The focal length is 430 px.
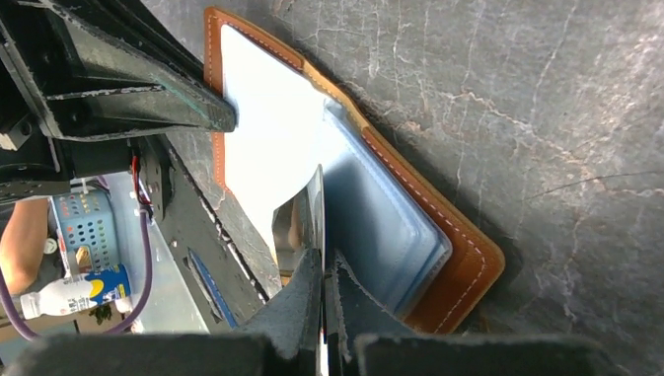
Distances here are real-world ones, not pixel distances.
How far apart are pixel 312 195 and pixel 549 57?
0.089 metres

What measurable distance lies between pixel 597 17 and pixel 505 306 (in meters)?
0.069

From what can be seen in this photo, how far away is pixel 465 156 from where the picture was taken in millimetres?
113

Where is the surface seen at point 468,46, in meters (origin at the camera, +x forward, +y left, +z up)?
(0.106, -0.033, 0.035)

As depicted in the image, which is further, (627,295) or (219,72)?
(219,72)

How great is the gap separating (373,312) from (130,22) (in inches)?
6.61

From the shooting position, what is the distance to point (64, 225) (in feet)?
2.279

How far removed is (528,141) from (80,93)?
0.604ft

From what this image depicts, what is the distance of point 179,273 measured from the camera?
40.5 cm

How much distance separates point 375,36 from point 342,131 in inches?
1.22

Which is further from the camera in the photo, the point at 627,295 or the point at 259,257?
the point at 259,257

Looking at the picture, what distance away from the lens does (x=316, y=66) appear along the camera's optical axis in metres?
0.161

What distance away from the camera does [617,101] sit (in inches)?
3.22

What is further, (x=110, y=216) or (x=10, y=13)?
(x=110, y=216)

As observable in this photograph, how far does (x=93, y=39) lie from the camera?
0.180 metres

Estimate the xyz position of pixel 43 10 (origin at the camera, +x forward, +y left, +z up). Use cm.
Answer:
(17.5, 11.7, 7.2)

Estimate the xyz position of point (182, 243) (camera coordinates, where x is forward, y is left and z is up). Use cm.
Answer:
(36.3, 12.9, -4.8)

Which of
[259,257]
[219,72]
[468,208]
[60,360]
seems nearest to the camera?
[60,360]

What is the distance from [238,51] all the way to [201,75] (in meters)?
0.028

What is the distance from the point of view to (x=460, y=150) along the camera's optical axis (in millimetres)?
114

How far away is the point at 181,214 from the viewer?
14.17 inches

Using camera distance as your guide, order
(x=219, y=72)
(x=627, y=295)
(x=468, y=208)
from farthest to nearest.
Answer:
(x=219, y=72) > (x=468, y=208) > (x=627, y=295)

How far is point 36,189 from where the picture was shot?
37.2cm
